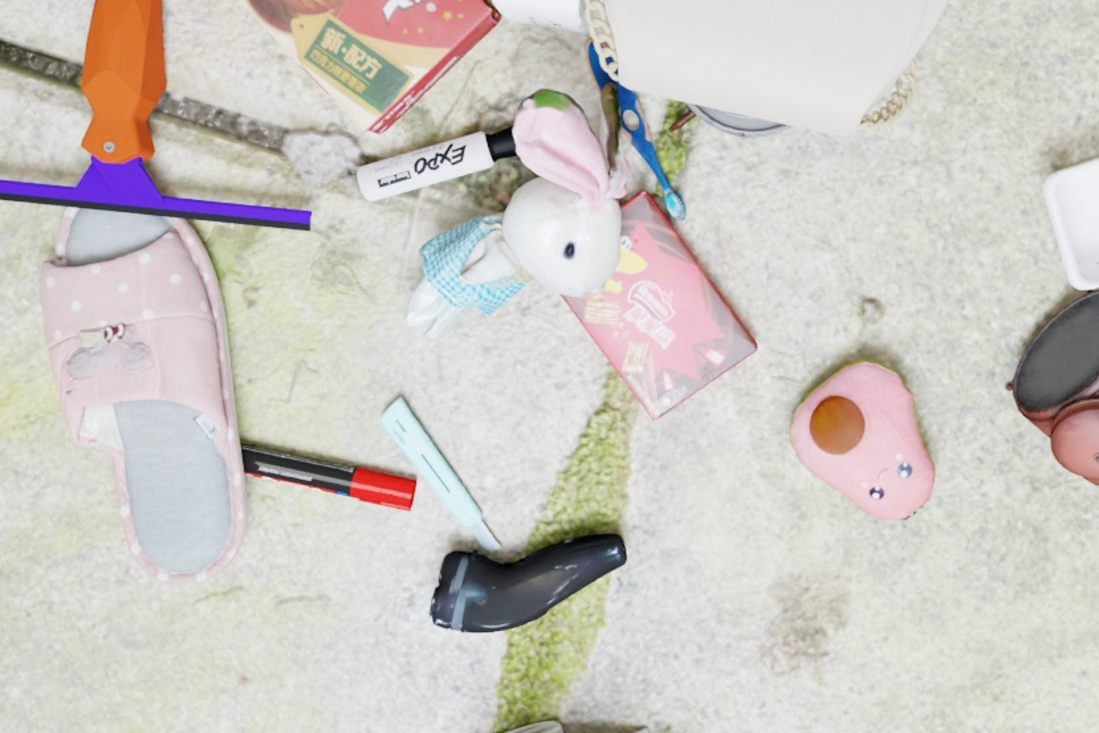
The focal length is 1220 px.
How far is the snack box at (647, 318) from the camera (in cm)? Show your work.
Edge pixels: (621, 203), (736, 365)
True size across the view ~ 13.4 cm
Size in pixels = sqrt((736 - 621)**2 + (365 - 203)**2) = 199 px
Depth = focal length * true size / size in pixels = 1220 * 13.4 / 199 = 82.2 cm
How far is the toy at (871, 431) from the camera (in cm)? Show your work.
Edge pixels: (872, 361), (873, 517)
True size across the view ~ 10.6 cm
Size in pixels = sqrt((873 - 872)**2 + (517 - 361)**2) = 156 px
Depth = focal length * true size / size in pixels = 1220 * 10.6 / 156 = 82.9 cm
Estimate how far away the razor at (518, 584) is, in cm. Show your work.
Edge pixels: (436, 587), (624, 564)
True size across the view ~ 13.1 cm
Size in pixels = sqrt((624 - 436)**2 + (587 - 564)**2) = 189 px
Depth = focal length * true size / size in pixels = 1220 * 13.1 / 189 = 84.6 cm
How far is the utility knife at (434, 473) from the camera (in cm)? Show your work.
Edge pixels: (388, 404), (491, 551)
True size across the view ~ 12.5 cm
Size in pixels = sqrt((491 - 388)**2 + (551 - 404)**2) = 179 px
Depth = focal length * true size / size in pixels = 1220 * 12.5 / 179 = 85.2 cm
